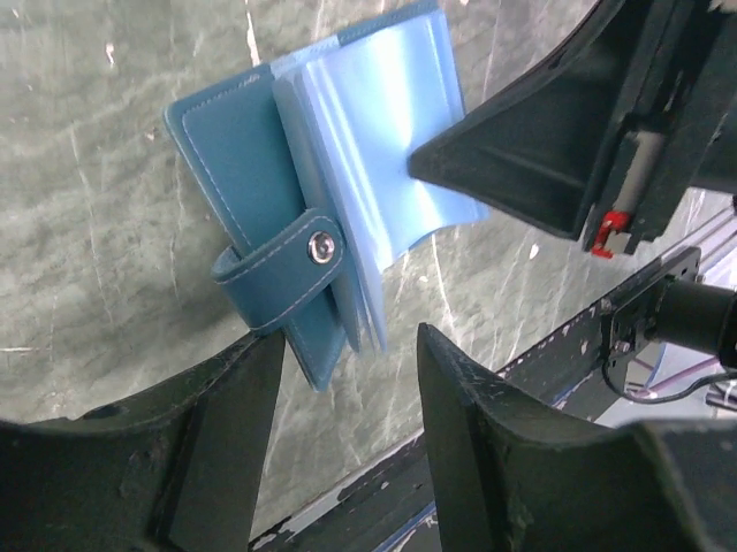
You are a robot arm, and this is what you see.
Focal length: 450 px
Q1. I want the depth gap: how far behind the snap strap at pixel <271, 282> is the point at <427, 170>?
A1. 3 in

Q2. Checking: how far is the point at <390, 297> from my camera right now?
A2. 9 in

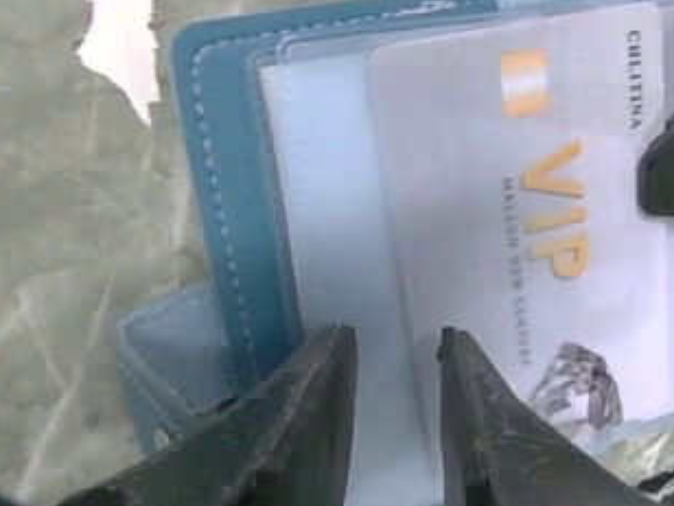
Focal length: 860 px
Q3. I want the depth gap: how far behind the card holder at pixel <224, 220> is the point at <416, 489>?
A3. 1 in

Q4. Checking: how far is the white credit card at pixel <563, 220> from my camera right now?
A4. 6 in

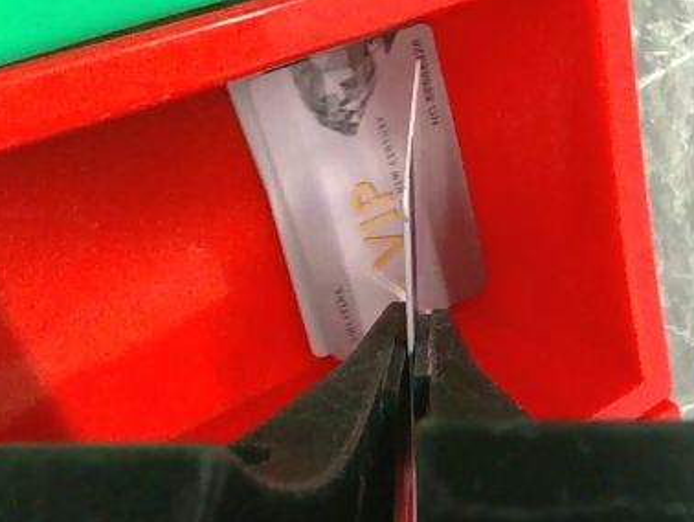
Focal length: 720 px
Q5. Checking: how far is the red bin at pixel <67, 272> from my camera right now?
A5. 7 in

